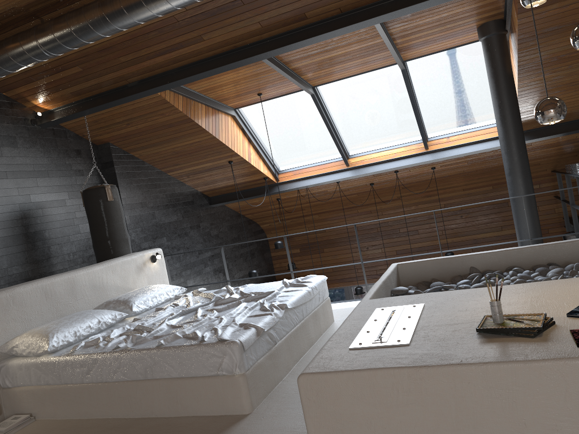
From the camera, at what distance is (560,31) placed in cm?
523

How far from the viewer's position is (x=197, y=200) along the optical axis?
29.4 ft

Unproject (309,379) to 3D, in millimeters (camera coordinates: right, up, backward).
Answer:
(91, -742, -2273)

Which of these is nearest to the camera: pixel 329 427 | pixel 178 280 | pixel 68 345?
pixel 329 427

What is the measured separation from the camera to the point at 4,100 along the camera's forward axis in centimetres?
580

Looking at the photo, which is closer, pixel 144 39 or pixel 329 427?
pixel 329 427

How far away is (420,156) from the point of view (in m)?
7.98

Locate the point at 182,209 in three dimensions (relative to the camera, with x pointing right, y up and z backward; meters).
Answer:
(-1.80, 0.10, -8.48)

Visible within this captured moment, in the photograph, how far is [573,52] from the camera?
5.59 meters

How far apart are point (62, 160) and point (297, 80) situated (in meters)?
3.22

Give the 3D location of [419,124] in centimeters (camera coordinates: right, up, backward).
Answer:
(195, 137, -753)

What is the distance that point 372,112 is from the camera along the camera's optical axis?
7.70m

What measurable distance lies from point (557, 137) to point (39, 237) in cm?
743

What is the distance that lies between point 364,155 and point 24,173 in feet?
16.5

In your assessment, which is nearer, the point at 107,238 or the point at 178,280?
the point at 107,238

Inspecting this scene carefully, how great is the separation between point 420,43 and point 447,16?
2.25 ft

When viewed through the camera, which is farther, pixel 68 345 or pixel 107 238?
pixel 107 238

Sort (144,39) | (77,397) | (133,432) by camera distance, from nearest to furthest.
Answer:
(133,432) → (77,397) → (144,39)

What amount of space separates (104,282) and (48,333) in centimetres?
115

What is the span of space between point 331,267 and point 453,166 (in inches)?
142

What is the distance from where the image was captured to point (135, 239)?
725 centimetres

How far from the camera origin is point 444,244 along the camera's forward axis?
10108mm

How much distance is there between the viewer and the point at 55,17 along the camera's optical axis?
4486mm
